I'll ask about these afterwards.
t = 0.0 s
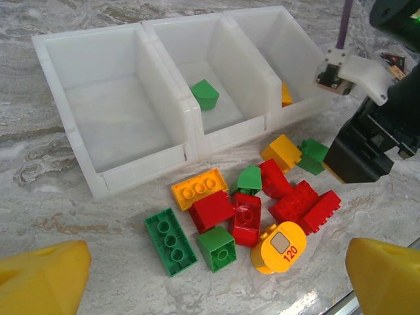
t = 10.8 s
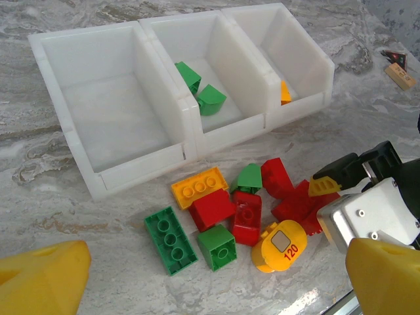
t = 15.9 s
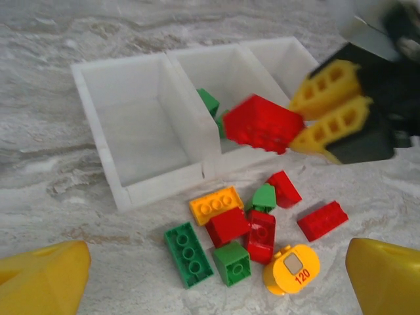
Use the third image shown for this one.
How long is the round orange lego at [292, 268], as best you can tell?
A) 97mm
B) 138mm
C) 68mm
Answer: C)
